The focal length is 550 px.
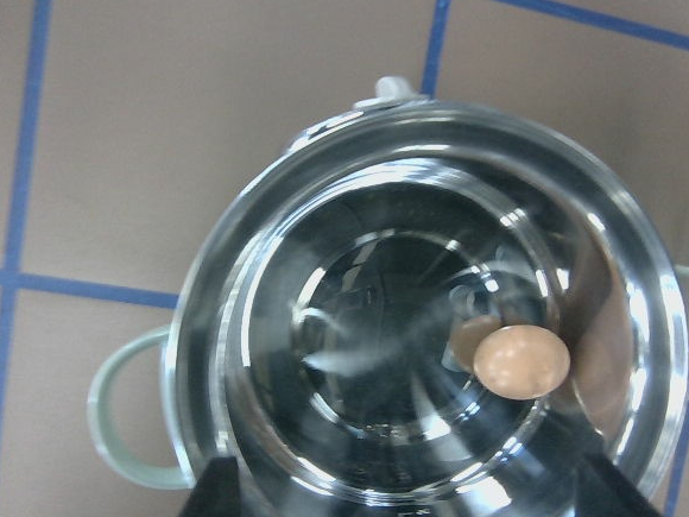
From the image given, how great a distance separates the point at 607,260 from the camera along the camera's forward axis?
26.0 centimetres

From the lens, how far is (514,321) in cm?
32.8

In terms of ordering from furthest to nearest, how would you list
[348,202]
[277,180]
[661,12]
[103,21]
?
[661,12]
[103,21]
[348,202]
[277,180]

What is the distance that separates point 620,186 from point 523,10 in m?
0.179

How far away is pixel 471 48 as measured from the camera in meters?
0.358

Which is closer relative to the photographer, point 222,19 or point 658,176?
point 222,19

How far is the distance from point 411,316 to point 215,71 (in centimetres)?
19.2

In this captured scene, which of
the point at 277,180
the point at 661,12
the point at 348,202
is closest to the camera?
the point at 277,180

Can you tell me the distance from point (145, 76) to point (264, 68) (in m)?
0.071

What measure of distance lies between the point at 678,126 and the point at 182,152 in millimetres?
336

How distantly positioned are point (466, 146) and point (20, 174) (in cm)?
25.9

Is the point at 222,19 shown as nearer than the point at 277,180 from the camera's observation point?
No

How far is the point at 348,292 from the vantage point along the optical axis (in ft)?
1.083

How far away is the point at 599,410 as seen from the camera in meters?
0.278

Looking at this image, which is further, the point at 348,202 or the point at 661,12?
the point at 661,12

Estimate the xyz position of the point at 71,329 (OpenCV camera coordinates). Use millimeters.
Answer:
(-166, 43, 338)

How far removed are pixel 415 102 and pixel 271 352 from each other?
159 millimetres

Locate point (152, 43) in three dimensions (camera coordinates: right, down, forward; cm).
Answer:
(-11.5, -12.9, 33.5)

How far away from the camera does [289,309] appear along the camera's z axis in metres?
0.316

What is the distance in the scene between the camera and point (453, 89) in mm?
358

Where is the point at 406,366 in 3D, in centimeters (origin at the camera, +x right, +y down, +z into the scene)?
(3.9, 6.7, 33.8)

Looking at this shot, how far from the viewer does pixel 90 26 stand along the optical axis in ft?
1.082

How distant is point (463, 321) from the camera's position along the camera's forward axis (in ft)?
1.106
